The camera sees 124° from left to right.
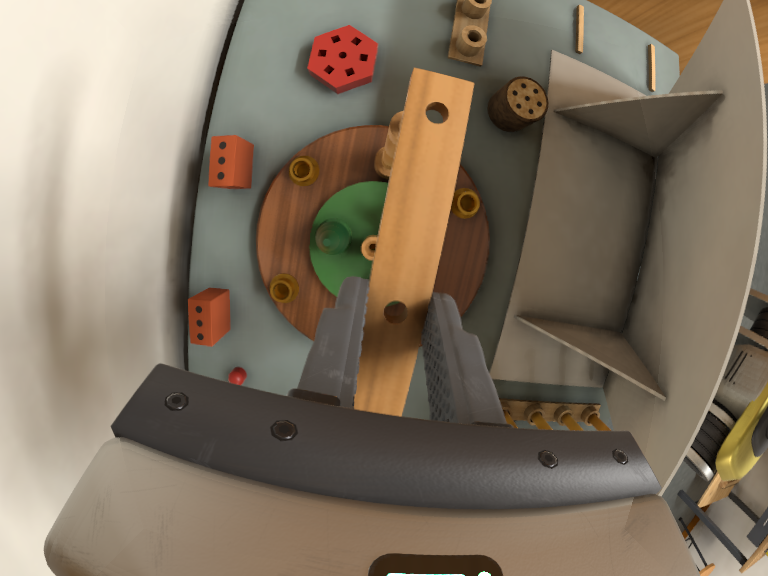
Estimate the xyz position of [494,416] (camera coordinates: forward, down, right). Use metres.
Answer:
(0.086, 0.034, 0.029)

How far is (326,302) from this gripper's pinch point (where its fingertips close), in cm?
23.0

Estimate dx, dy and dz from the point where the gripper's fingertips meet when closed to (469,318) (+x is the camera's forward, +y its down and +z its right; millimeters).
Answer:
(252, 28, 94)

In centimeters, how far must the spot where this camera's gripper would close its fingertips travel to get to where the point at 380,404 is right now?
4.6

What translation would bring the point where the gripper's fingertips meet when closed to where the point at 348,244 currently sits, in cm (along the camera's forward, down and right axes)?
(19.0, -5.0, -3.9)

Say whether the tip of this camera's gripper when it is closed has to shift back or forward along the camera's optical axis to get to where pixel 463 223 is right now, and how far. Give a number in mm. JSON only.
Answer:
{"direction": "forward", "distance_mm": 208}

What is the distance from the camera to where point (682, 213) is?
0.855 ft

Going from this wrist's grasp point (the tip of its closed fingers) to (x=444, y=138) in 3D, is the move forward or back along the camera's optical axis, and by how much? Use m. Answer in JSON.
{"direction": "back", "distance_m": 0.020}

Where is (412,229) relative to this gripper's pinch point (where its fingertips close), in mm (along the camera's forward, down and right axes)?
(-13, -31, 6)

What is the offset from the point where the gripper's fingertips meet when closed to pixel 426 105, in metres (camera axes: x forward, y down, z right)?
(-0.023, -0.081, 0.012)

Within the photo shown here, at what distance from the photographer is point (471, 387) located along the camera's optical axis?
0.10 meters

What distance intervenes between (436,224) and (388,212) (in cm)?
2.0

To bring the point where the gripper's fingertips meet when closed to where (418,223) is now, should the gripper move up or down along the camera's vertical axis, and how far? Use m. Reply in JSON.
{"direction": "up", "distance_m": 0.033}

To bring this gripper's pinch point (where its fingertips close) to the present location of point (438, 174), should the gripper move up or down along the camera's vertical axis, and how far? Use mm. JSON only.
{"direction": "up", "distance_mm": 53}

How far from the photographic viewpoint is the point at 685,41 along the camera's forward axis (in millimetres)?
478

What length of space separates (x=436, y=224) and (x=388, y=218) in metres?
0.02

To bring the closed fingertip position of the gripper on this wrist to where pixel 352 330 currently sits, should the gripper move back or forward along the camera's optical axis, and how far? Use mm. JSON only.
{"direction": "back", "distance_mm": 41}

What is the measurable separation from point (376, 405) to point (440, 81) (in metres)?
0.14

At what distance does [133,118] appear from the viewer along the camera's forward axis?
0.23 meters

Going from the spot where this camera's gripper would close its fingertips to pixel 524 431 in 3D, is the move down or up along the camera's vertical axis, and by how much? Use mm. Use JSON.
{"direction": "down", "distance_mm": 22}
